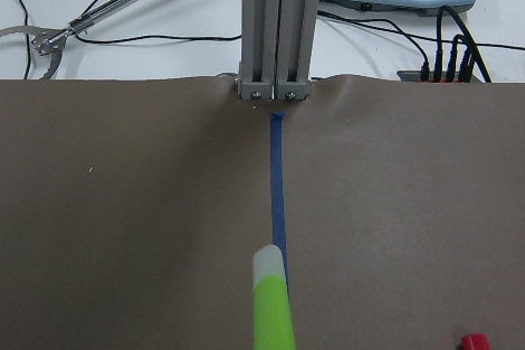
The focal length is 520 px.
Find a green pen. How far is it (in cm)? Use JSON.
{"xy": [275, 346], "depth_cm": 16.9}
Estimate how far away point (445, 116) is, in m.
0.483
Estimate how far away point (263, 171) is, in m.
0.443
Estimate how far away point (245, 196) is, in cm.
42.7
